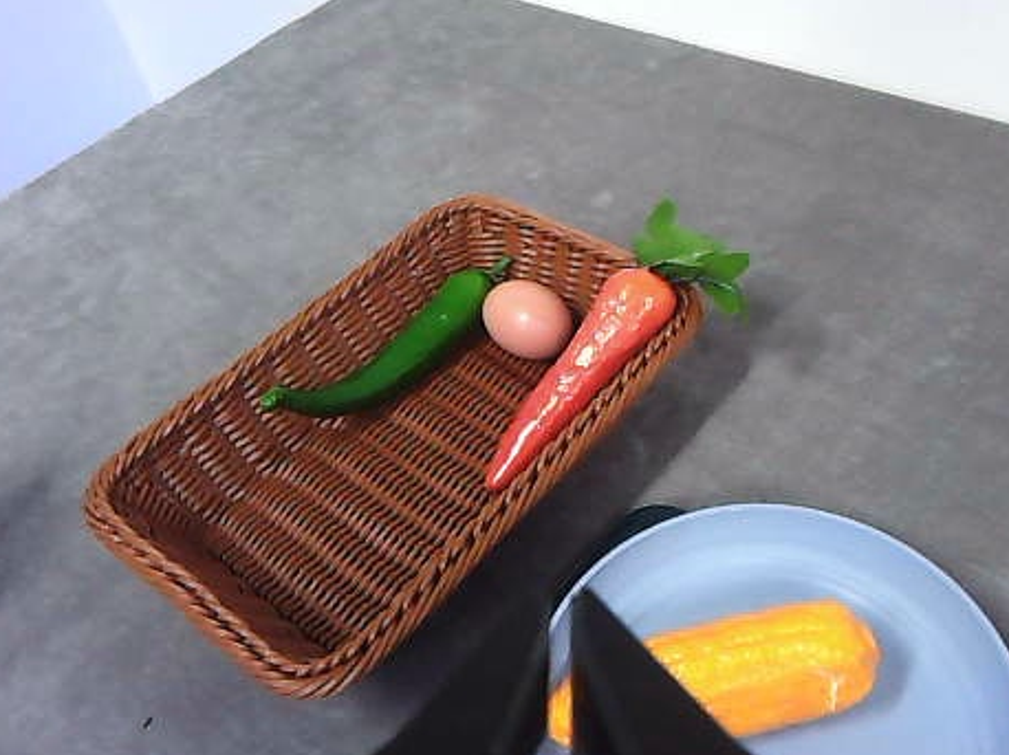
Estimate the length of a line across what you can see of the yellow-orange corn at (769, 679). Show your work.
Physical size ≈ 4.4 cm
Endpoints: (753, 612), (780, 725)
Size in pixels = √((780 - 753)² + (725 - 612)²) = 116 px
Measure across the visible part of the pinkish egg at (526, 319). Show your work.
Physical size ≈ 4.2 cm
Endpoints: (510, 353), (543, 286)
Size in pixels = √((543 - 510)² + (353 - 286)²) = 75 px
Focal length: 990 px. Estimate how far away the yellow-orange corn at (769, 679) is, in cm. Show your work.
Depth = focal length × physical size / size in pixels = 990 × 4.4 / 116 = 37.6 cm
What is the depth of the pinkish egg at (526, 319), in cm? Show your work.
Depth = focal length × physical size / size in pixels = 990 × 4.2 / 75 = 55.4 cm
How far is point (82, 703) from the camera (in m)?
0.48
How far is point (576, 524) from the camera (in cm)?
50.9
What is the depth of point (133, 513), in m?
0.49
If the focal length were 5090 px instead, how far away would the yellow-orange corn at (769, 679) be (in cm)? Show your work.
Depth = focal length × physical size / size in pixels = 5090 × 4.4 / 116 = 193.1 cm
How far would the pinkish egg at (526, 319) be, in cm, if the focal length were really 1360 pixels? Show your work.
Depth = focal length × physical size / size in pixels = 1360 × 4.2 / 75 = 76.2 cm
